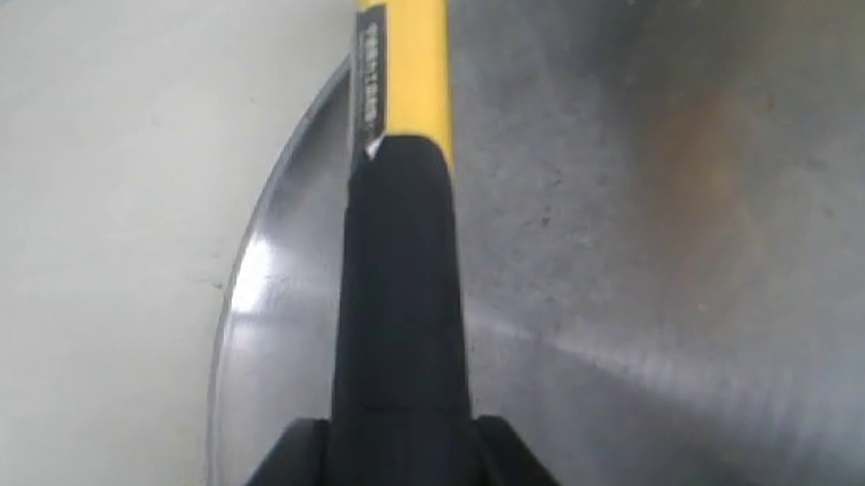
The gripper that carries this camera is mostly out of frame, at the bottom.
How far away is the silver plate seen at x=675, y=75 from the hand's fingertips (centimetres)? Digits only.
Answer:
10.5
